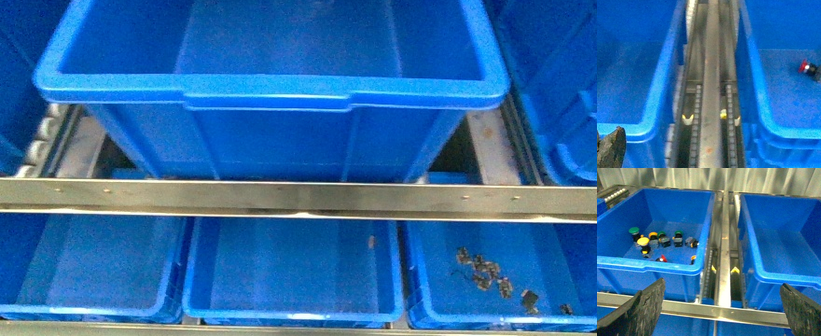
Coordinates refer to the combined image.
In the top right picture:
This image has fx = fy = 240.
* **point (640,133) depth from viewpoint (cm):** 28.3
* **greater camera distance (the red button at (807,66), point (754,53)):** red button at (807,66)
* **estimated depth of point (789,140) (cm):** 28.8
